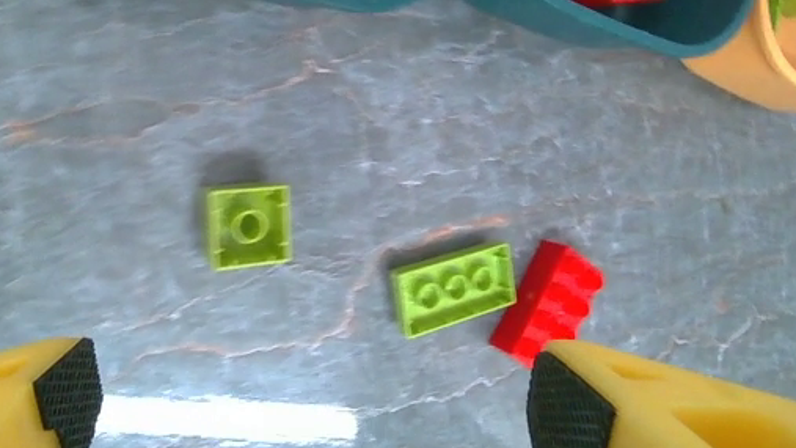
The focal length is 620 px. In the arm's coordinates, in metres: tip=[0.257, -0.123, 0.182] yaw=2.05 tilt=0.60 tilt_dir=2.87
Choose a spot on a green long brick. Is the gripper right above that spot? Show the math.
Green long brick: pixel (452, 290)
Going straight down, the gripper lands at: (139, 219)
Offset right in the image ≈ 0.149 m
Offset up in the image ≈ -0.046 m
Image right, in the arm's axes = (cos(yaw), sin(yaw)) = (cos(2.05), sin(2.05)) = (-0.461, 0.887)
Image up, in the arm's axes = (-sin(yaw), cos(yaw)) = (-0.887, -0.461)
Move = offset right · image right + offset up · image up = 0.149 · (-0.461, 0.887) + (-0.046) · (-0.887, -0.461) = (-0.028, 0.153) m
Goal = tip + move = (0.257, -0.123) + (-0.028, 0.153) = (0.229, 0.030) m
Distance to move = √((-0.028)² + 0.153²) = 0.156 m
Lined up (within 0.02 m)? 0.156 ≥ 0.02, so no
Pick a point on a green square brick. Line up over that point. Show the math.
Green square brick: pixel (248, 227)
Going straight down, the gripper lands at: (139, 219)
Offset right in the image ≈ 0.041 m
Offset up in the image ≈ -0.004 m
Image right, in the arm's axes = (cos(yaw), sin(yaw)) = (cos(2.05), sin(2.05)) = (-0.461, 0.887)
Image up, in the arm's axes = (-sin(yaw), cos(yaw)) = (-0.887, -0.461)
Move = offset right · image right + offset up · image up = 0.041 · (-0.461, 0.887) + (-0.004) · (-0.887, -0.461) = (-0.015, 0.038) m
Goal = tip + move = (0.257, -0.123) + (-0.015, 0.038) = (0.242, -0.085) m
Distance to move = √((-0.015)² + 0.038²) = 0.041 m
Lined up already (within 0.02 m)? 0.041 ≥ 0.02, so no
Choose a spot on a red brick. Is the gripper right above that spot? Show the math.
Red brick: pixel (547, 299)
Going straight down, the gripper lands at: (139, 219)
Offset right in the image ≈ 0.198 m
Offset up in the image ≈ -0.055 m
Image right, in the arm's axes = (cos(yaw), sin(yaw)) = (cos(2.05), sin(2.05)) = (-0.461, 0.887)
Image up, in the arm's axes = (-sin(yaw), cos(yaw)) = (-0.887, -0.461)
Move = offset right · image right + offset up · image up = 0.198 · (-0.461, 0.887) + (-0.055) · (-0.887, -0.461) = (-0.042, 0.201) m
Goal = tip + move = (0.257, -0.123) + (-0.042, 0.201) = (0.215, 0.078) m
Distance to move = √((-0.042)² + 0.201²) = 0.205 m
Lined up (within 0.02 m)? 0.205 ≥ 0.02, so no
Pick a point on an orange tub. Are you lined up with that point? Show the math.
Orange tub: pixel (781, 85)
Going straight down, the gripper lands at: (139, 219)
Offset right in the image ≈ 0.324 m
Offset up in the image ≈ 0.053 m
Image right, in the arm's axes = (cos(yaw), sin(yaw)) = (cos(2.05), sin(2.05)) = (-0.461, 0.887)
Image up, in the arm's axes = (-sin(yaw), cos(yaw)) = (-0.887, -0.461)
Move = offset right · image right + offset up · image up = 0.324 · (-0.461, 0.887) + 0.053 · (-0.887, -0.461) = (-0.196, 0.263) m
Goal = tip + move = (0.257, -0.123) + (-0.196, 0.263) = (0.061, 0.140) m
Distance to move = √((-0.196)² + 0.263²) = 0.328 m
Lined up (within 0.02 m)? 0.328 ≥ 0.02, so no
